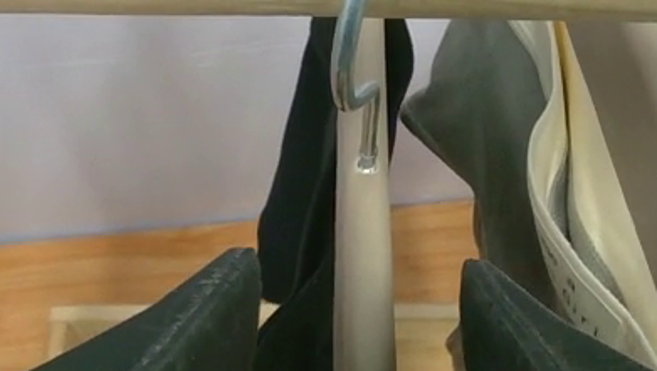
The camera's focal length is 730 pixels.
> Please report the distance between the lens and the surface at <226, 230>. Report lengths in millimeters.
702 mm.
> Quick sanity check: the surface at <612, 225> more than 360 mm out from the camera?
No.
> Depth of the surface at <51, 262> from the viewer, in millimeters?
679 mm.
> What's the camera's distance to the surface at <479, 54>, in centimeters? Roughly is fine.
28 cm.
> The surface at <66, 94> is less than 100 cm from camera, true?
Yes.
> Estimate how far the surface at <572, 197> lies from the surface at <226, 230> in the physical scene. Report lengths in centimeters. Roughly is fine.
53 cm.
